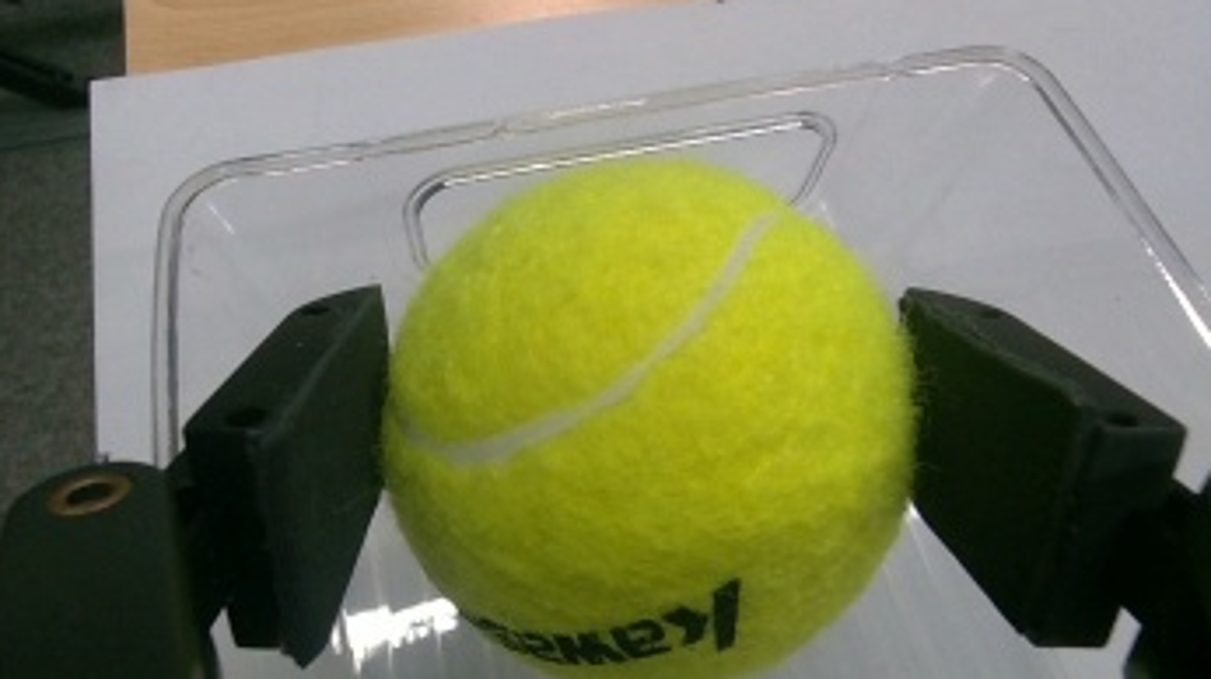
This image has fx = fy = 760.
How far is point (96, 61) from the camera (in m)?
1.13
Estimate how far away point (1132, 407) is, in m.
0.08
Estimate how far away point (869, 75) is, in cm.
14.2
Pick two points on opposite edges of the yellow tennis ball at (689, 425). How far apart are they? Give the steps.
Real size: about 6.6 cm
Opposite edges: (386, 425), (911, 425)
Size in pixels = 911 - 386 = 525 px
